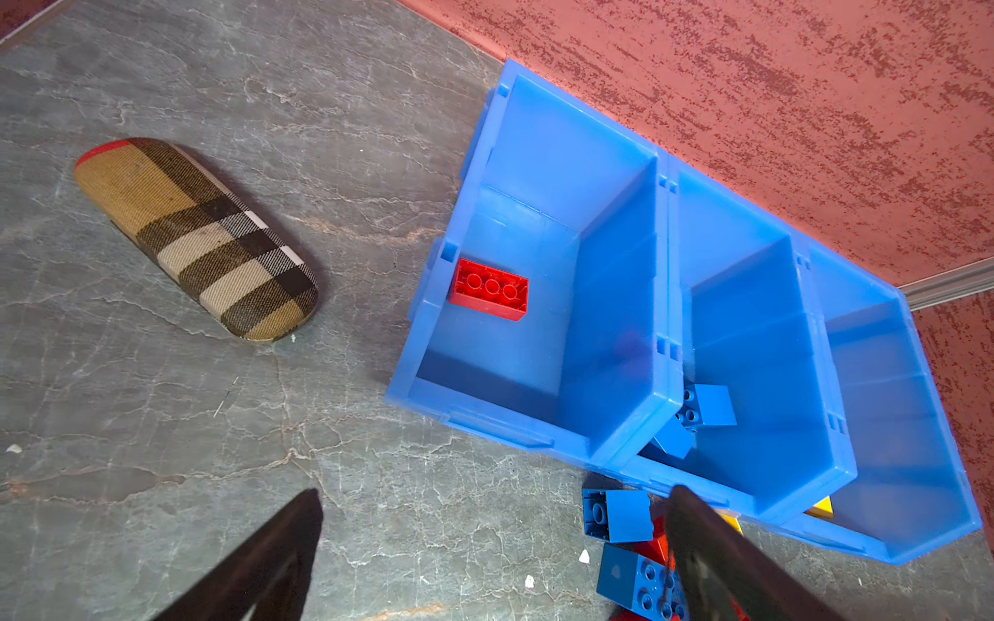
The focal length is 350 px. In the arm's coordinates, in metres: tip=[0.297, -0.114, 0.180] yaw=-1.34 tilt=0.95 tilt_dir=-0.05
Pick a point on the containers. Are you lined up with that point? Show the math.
Containers: at (666, 257)
Going straight down, the gripper lands at: (403, 486)
Gap right in the image ≈ 0.155 m
Gap up in the image ≈ 0.140 m
Image right, in the arm's axes = (cos(yaw), sin(yaw)) = (cos(-1.34), sin(-1.34)) = (0.229, -0.973)
Image up, in the arm's axes = (-sin(yaw), cos(yaw)) = (0.973, 0.229)
Move = gap right · image right + gap up · image up = 0.155 · (0.229, -0.973) + 0.140 · (0.973, 0.229) = (0.172, -0.119) m
Goal = tip + move = (0.297, -0.114) + (0.172, -0.119) = (0.469, -0.233) m
Distance to move = √(0.172² + (-0.119)²) = 0.209 m
Lined up (within 0.02 m)? 0.209 ≥ 0.02, so no
